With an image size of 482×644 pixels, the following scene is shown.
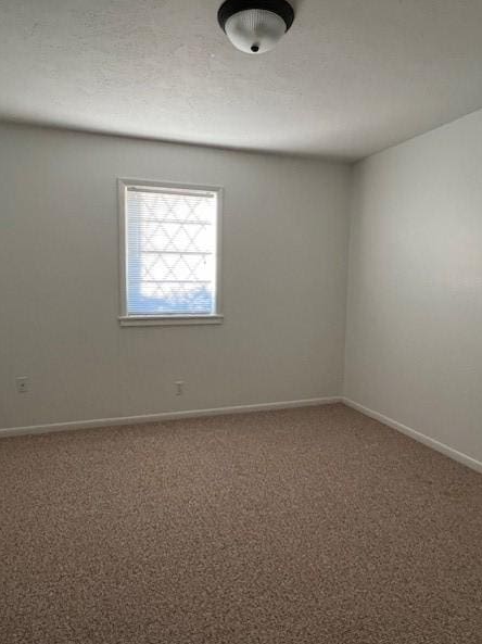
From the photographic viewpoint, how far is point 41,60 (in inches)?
89.8

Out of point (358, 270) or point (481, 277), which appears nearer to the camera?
point (481, 277)

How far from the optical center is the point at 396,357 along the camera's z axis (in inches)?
149

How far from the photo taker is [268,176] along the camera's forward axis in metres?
4.08

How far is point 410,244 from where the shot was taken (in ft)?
11.8

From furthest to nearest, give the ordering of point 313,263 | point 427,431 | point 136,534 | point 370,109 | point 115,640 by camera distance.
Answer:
point 313,263
point 427,431
point 370,109
point 136,534
point 115,640

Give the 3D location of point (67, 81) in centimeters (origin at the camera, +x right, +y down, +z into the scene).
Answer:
(-105, -146, 254)

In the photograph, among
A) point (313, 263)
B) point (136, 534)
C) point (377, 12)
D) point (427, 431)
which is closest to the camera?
point (377, 12)

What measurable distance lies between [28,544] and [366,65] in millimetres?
3064

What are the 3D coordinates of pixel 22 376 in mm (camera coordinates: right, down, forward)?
(-1823, 453, 3493)

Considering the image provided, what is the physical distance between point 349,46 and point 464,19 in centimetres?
51

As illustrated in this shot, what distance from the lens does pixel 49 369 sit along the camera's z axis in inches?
140

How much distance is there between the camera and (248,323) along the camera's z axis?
163 inches

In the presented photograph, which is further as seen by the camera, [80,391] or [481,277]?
[80,391]

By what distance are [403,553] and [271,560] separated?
0.66 m

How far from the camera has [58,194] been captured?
3460 millimetres

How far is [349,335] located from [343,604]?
9.93ft

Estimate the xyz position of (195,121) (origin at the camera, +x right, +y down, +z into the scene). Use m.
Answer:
(-0.34, -1.53, 3.18)

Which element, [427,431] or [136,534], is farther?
[427,431]

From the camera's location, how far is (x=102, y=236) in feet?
11.8

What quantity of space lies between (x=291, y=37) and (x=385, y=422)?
3180 millimetres

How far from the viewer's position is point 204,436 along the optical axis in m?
3.56

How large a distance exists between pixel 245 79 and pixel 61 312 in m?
2.32
